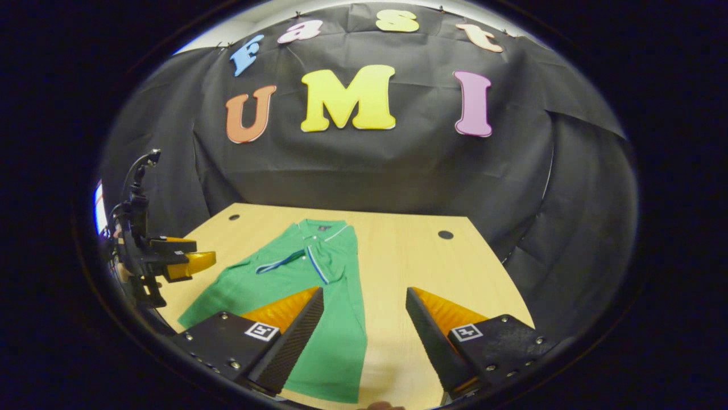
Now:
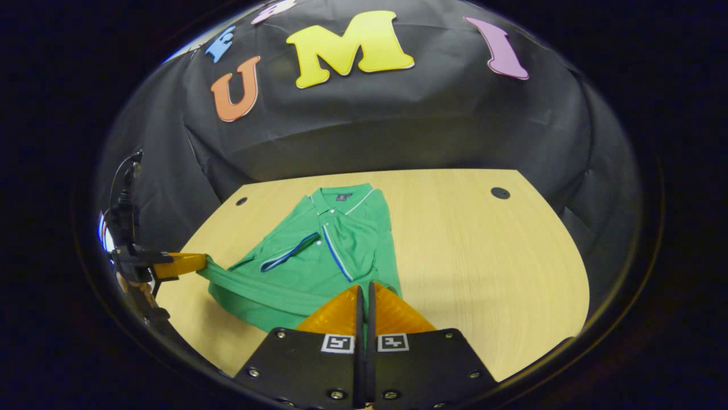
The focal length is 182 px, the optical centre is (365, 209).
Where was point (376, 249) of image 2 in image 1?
[346, 265]
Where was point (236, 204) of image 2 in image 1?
[229, 218]
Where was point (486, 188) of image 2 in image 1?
[435, 231]
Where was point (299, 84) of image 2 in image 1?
[303, 127]
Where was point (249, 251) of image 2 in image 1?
[245, 257]
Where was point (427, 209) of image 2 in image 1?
[385, 242]
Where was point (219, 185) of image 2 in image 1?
[211, 198]
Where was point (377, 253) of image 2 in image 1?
[346, 267]
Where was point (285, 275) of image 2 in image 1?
[277, 277]
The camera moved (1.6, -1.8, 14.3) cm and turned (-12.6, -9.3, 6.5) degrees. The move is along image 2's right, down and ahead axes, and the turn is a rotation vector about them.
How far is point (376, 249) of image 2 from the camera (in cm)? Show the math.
Same point in image 1: (346, 265)
Lens distortion: too large to triangulate
Estimated depth ~ 30.5 cm
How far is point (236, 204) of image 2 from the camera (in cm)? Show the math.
Same point in image 1: (229, 218)
Lens distortion: too large to triangulate
Estimated depth ~ 57.9 cm
